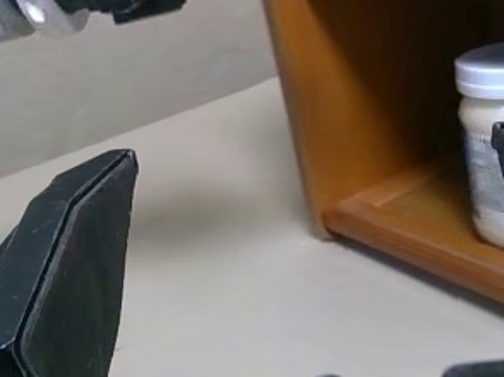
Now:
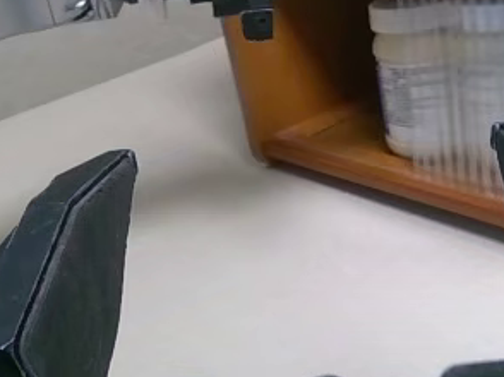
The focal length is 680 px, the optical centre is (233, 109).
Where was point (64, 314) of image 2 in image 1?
on the gripper
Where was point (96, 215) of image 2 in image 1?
on the gripper
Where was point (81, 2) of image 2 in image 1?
moved
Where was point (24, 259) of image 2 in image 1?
on the gripper
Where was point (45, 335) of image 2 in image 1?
on the gripper
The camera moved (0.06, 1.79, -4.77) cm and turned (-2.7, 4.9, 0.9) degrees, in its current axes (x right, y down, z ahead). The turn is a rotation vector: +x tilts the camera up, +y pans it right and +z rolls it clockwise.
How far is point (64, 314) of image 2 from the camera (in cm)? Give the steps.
Same point in image 1: it moves with the camera, so can't triangulate
Depth ≈ 7.6 cm
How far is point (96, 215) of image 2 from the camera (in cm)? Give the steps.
Same point in image 1: it moves with the camera, so can't triangulate
Depth ≈ 9.0 cm
